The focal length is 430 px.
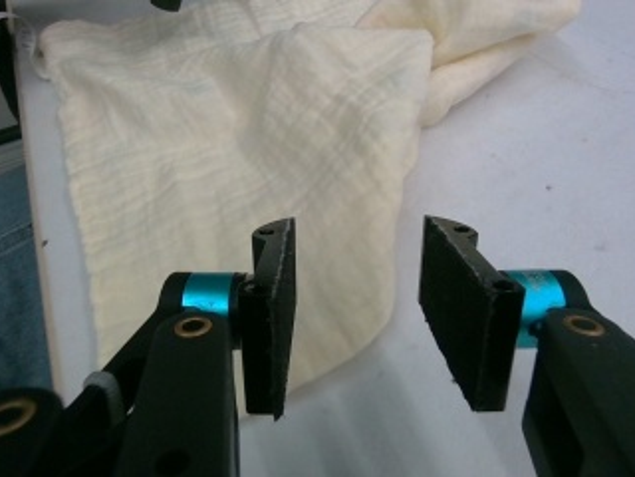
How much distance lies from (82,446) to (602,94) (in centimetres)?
24.6

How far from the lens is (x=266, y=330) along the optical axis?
0.242 feet

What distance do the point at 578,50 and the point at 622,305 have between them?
0.153 metres

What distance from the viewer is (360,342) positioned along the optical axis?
0.467 ft

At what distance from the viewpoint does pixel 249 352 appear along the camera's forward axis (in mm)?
75

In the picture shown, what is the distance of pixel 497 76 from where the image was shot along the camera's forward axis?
222 millimetres

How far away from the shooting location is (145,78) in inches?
9.96

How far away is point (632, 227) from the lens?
161mm

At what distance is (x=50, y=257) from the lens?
7.13 inches

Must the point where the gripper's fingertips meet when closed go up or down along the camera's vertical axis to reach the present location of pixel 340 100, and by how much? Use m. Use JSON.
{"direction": "up", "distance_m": 0.069}

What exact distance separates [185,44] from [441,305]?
25.4 cm

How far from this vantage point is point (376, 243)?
0.546 feet

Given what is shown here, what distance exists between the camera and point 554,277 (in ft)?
0.264

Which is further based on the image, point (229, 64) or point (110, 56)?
point (110, 56)

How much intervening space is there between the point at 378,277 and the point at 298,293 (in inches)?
1.16

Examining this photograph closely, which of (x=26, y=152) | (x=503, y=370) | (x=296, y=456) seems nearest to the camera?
(x=503, y=370)

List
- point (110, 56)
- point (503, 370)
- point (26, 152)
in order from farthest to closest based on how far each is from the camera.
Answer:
point (110, 56)
point (26, 152)
point (503, 370)

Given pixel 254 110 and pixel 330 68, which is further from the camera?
pixel 254 110

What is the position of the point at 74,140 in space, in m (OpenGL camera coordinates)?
(-0.129, 0.052, -0.227)

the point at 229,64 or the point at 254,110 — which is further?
the point at 229,64

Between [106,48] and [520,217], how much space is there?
0.274 meters

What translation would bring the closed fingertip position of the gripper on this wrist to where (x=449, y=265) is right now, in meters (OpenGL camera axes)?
(0.019, 0.003, 0.023)

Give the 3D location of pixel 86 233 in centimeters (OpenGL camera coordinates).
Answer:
(-10.1, 0.2, -18.6)

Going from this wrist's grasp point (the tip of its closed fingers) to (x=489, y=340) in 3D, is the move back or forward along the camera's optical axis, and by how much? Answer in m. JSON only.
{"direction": "back", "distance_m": 0.038}

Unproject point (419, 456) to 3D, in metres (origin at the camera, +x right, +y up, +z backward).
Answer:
(0.029, -0.062, -0.122)

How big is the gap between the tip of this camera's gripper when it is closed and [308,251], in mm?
56

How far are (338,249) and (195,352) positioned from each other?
0.108 metres
